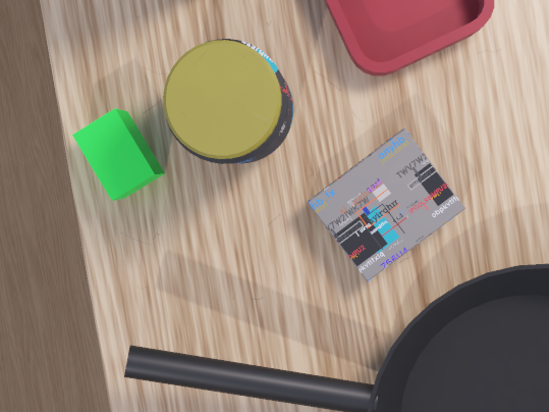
Let me know the depth of point column 260, row 95. Answer in centimeters. A rough figure will do.
55cm

So how far away from us is the box near column 386, row 204 in this picture in centimeters? A rough figure will do.
64cm

Distance of the block near column 118, row 154 from camera < 100cm?
Yes

How far back from the lens is the jar near column 227, row 102 in centimeters? A rough figure will do.
55cm

